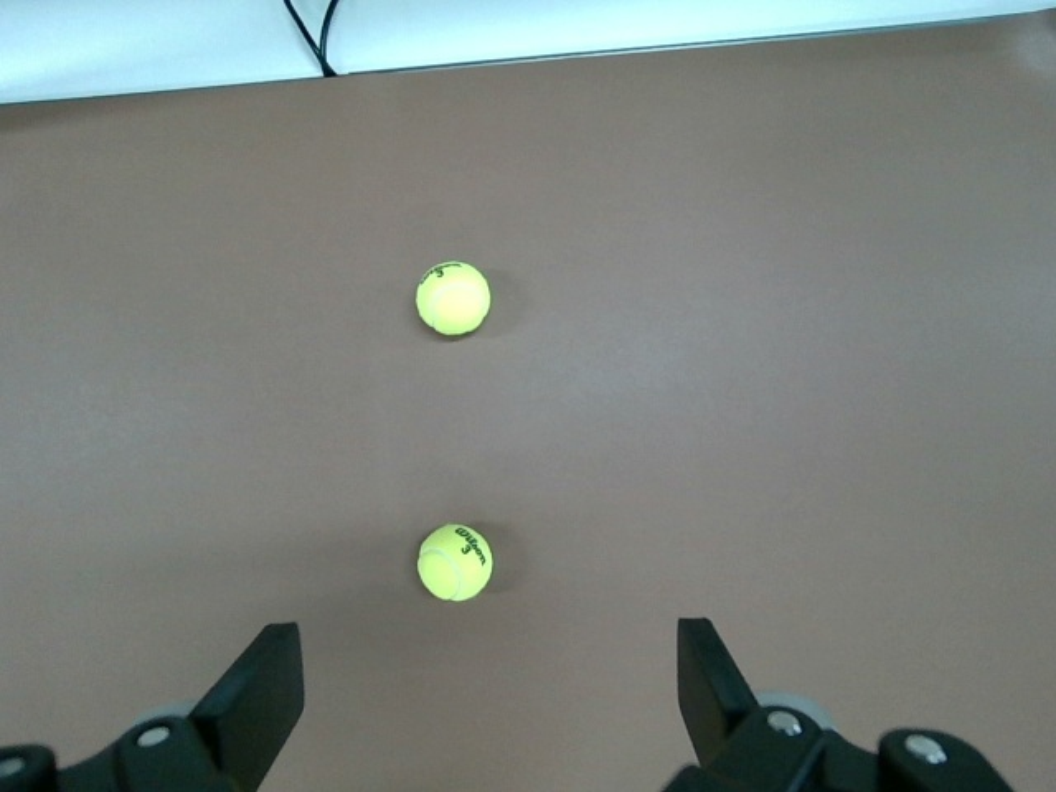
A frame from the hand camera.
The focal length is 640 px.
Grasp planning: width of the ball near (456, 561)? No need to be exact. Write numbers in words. sixty-five millimetres
